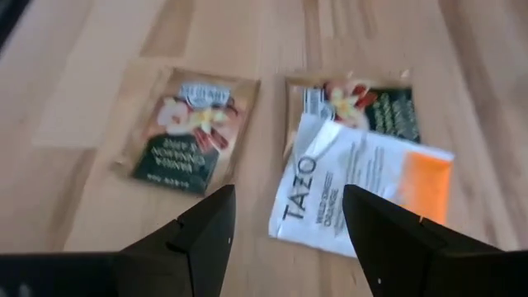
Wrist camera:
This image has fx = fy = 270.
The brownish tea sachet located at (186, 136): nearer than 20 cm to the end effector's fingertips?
yes
